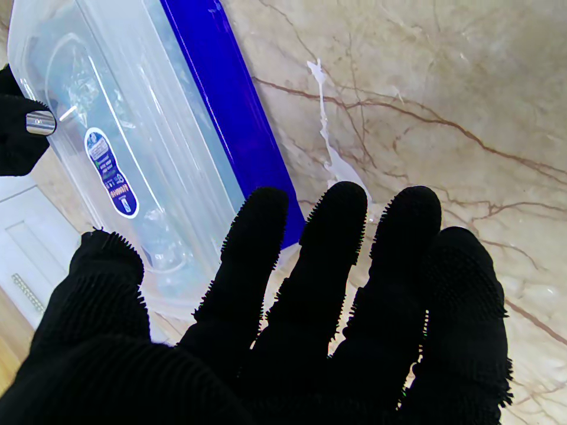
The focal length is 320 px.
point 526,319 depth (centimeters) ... 15.8
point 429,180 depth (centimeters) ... 15.8
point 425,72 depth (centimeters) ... 14.2
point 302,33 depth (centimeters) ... 16.4
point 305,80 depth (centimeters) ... 17.2
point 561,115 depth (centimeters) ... 12.3
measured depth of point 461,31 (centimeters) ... 12.9
